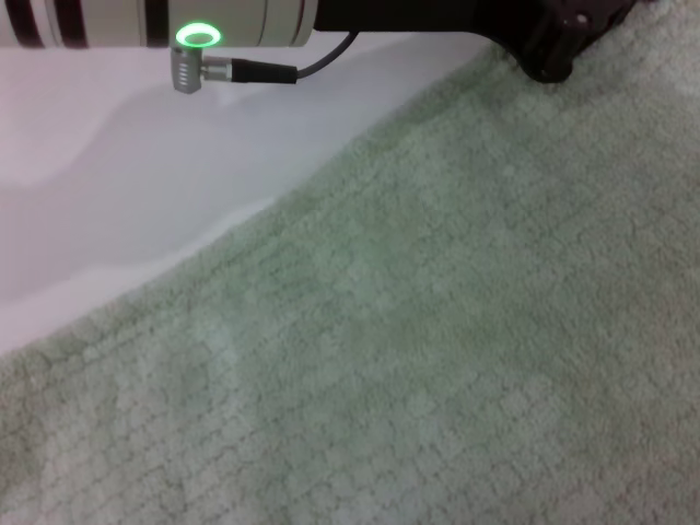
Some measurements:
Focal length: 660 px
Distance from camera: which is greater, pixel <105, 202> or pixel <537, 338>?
Pixel <105, 202> is further.
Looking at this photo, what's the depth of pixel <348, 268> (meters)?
Roughly 0.252 m from the viewpoint.
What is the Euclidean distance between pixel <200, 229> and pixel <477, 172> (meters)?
roughly 0.121 m
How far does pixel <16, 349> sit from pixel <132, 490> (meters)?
Somewhere around 0.076 m.
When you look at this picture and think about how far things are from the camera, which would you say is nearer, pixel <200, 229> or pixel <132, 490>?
Should be pixel <132, 490>.
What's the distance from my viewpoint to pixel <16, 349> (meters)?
About 0.264 m.
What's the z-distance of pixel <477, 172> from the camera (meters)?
It's 0.253 m away.
